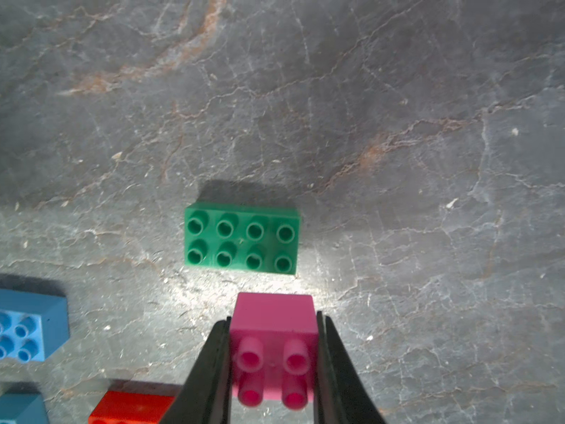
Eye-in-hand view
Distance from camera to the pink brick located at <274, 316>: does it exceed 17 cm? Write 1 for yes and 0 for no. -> 0
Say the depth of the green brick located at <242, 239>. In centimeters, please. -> Roughly 12.9 cm from the viewpoint.
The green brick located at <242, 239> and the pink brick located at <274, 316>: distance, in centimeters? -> I'd say 4.9 cm.
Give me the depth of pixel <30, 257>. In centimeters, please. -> 15.0 cm from the camera.
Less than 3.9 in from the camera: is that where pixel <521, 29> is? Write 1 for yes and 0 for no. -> 0
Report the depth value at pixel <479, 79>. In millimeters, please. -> Close to 133 mm.
